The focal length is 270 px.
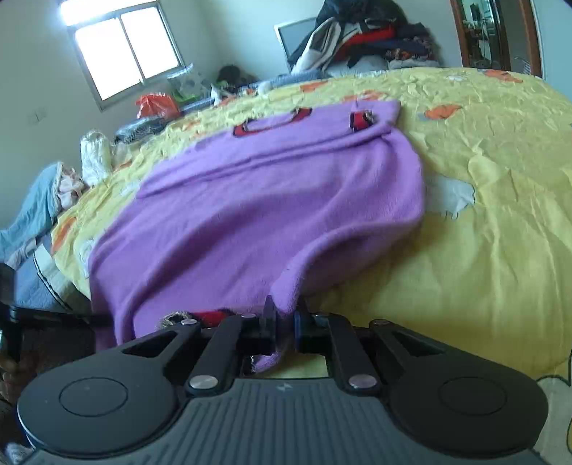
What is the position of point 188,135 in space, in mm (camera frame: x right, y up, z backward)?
(-280, 281, -712)

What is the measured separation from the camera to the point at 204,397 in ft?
0.163

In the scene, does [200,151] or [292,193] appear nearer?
[292,193]

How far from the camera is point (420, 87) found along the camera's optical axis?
469 mm

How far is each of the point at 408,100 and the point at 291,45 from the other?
2565 mm

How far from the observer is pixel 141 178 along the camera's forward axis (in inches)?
21.94

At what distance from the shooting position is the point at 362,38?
1.596 m

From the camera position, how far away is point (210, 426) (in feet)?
0.133

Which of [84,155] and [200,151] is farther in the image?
[84,155]

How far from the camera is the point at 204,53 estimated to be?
2598mm

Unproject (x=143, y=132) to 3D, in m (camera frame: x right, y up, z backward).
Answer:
(-0.717, 0.509, -1.164)

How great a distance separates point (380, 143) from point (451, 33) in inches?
95.06

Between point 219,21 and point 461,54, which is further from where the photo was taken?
point 219,21

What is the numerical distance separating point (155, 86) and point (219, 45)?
42.92 inches

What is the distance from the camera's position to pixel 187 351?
0.233 ft

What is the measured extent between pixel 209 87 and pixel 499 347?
10.032 ft

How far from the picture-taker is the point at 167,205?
1.198 ft

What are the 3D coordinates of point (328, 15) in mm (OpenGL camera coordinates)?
(337, 1734, -1624)

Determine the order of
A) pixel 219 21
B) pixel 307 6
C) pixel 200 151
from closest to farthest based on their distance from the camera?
pixel 200 151 < pixel 307 6 < pixel 219 21

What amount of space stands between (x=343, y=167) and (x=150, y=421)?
10.91 inches

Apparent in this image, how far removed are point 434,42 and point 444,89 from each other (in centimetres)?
207.5

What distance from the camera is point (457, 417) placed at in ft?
0.122

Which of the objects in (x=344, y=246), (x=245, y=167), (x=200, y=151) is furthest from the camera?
(x=200, y=151)
